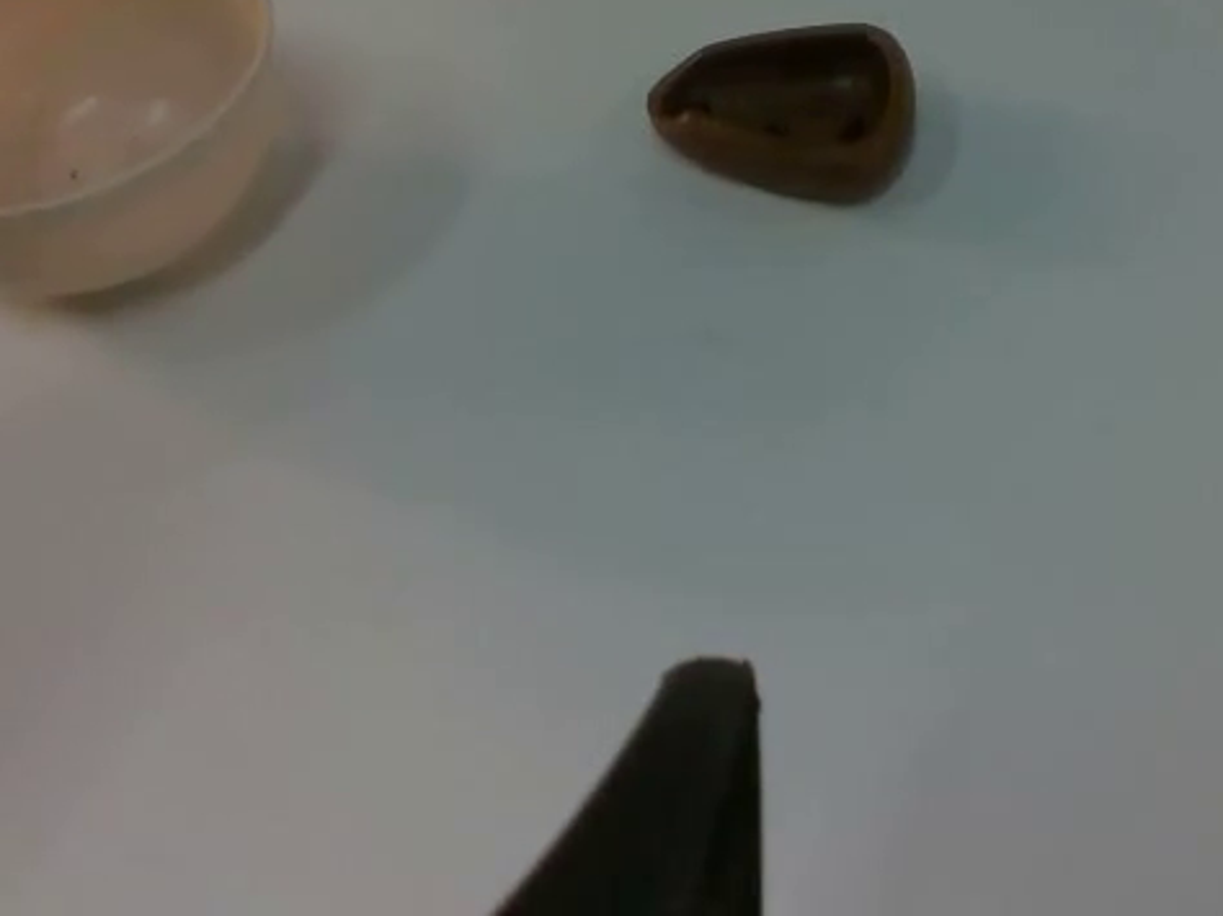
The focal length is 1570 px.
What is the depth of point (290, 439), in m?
0.486
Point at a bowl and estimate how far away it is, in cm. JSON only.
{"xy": [117, 104], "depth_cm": 57.6}
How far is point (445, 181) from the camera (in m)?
0.560
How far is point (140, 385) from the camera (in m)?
0.503
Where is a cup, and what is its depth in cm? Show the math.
Position in the image: (788, 107)
Endpoints: (648, 114), (914, 114)
Span in the image = 914 - 648 = 266 px
Real span ≈ 9.4 cm
Distance from the camera = focal length * real span / span in the image = 1570 * 9.4 / 266 = 55.5 cm
